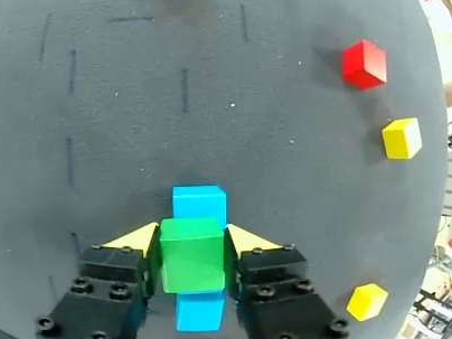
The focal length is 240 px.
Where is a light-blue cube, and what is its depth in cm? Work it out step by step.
Position in the image: (192, 200)
Opposite edges: (172, 207), (226, 207)
Size in the image = 226 - 172 = 54 px
Actual size ≈ 3.0 cm
Distance = focal length · actual size / size in the image = 240 · 3.0 / 54 = 13.3 cm
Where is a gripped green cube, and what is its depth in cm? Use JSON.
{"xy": [192, 242], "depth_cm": 9.8}
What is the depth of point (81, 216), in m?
0.15
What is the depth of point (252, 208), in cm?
16.1
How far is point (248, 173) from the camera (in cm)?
16.2
